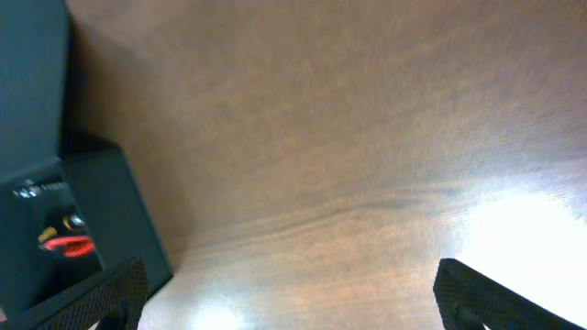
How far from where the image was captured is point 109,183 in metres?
0.336

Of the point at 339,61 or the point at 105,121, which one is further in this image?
the point at 105,121

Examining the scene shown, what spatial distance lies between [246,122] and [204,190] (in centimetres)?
9.9

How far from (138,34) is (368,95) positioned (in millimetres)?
262

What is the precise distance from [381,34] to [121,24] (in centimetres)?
28.4

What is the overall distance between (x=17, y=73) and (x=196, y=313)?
1.214 feet

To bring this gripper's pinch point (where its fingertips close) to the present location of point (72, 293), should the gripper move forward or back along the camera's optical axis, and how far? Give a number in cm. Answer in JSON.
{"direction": "back", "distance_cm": 2.7}

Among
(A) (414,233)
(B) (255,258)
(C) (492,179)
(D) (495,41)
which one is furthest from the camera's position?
(B) (255,258)

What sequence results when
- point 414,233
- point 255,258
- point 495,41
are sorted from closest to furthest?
1. point 495,41
2. point 414,233
3. point 255,258

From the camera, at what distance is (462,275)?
81 millimetres

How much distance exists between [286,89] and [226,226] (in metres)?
0.176

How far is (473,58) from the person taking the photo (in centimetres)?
25.8

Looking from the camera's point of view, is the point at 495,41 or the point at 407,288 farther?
the point at 407,288

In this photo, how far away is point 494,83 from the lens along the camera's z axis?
0.259 metres

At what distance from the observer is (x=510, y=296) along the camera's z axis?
6.8 cm

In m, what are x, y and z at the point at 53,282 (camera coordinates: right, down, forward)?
(-0.347, 0.174, 0.431)

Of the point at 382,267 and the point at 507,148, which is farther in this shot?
the point at 382,267

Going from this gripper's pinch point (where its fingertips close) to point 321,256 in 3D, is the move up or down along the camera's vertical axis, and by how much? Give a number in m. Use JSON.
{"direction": "down", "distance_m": 0.069}

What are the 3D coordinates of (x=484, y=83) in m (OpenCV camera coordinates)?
(0.171, -0.071, 0.260)

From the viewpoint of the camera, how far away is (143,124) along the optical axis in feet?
1.162

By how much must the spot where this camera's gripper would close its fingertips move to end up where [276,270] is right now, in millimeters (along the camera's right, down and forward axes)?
(-17, 92, 258)

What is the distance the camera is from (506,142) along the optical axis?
0.873 feet

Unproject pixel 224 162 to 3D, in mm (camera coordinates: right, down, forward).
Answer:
(-76, -2, 339)

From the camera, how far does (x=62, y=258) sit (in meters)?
0.436

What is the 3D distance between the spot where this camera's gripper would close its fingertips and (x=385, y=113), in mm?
228

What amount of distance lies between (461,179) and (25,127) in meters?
0.457

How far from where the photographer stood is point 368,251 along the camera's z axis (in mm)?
320
